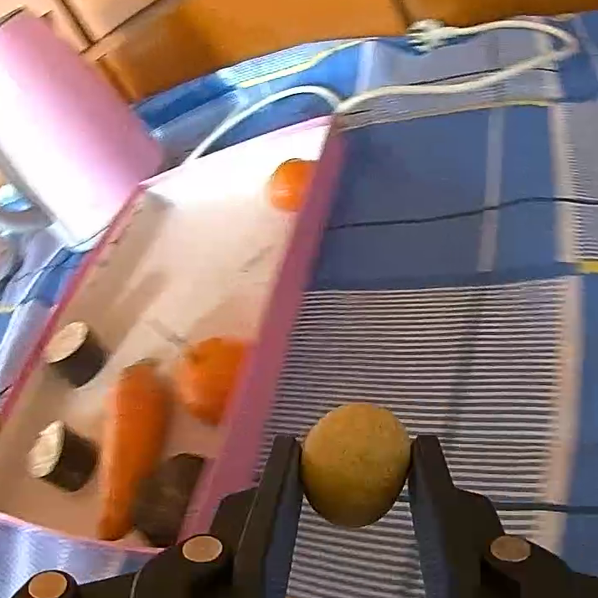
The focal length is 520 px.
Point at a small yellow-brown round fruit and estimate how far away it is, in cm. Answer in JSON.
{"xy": [358, 451], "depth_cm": 10.8}
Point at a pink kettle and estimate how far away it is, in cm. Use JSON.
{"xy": [51, 122], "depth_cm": 38.1}
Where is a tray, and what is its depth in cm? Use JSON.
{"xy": [199, 259], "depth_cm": 33.8}
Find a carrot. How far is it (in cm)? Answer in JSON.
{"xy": [139, 399], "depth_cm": 22.7}
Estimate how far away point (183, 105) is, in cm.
55.6
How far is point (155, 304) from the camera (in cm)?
32.4
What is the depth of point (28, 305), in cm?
43.8
